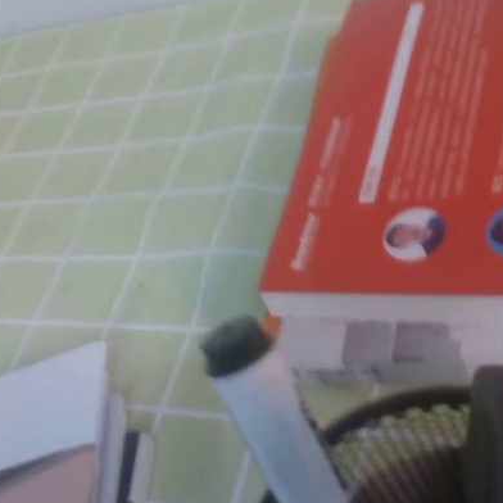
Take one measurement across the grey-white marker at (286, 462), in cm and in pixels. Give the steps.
True size ≈ 1.3 cm
Opposite edges: (264, 474), (321, 444)
Size in the image = √((321 − 264)² + (474 − 444)²) = 64 px
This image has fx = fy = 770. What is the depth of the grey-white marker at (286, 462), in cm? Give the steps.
Distance = focal length × true size ÷ size in the image = 770 × 1.3 ÷ 64 = 15.6 cm
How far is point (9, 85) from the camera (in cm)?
57.7
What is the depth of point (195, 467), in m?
0.310
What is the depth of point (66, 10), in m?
0.609
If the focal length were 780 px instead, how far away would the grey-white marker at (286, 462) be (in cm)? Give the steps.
Distance = focal length × true size ÷ size in the image = 780 × 1.3 ÷ 64 = 15.8 cm
